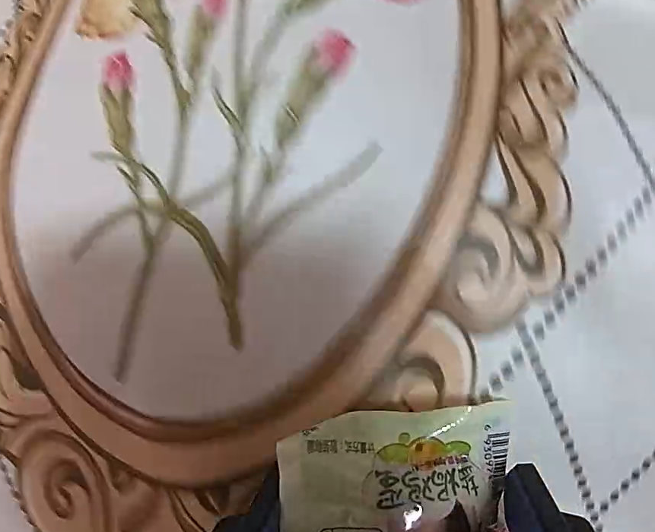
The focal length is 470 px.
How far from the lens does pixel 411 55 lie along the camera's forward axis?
0.131m

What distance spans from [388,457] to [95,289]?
0.314ft

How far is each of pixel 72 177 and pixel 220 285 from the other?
63 millimetres

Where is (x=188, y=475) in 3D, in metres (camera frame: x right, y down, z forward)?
(-0.041, 0.057, 0.119)

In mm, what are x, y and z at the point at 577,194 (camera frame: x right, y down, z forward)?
(70, -23, 119)

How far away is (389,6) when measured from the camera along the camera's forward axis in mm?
134

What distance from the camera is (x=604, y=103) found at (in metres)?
0.122

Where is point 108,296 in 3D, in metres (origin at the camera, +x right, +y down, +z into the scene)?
(-0.065, 0.006, 0.127)

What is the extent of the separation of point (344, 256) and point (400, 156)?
1.29 inches

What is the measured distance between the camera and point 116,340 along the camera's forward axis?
0.125m

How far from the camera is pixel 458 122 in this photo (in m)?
0.127

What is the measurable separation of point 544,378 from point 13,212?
0.571 ft

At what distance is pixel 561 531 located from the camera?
6.9 centimetres

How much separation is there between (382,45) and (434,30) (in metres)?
0.017

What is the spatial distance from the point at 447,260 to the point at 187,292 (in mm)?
72

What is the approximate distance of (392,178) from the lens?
128 millimetres

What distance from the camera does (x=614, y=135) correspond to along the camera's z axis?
12.0 centimetres

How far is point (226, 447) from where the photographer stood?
0.120m
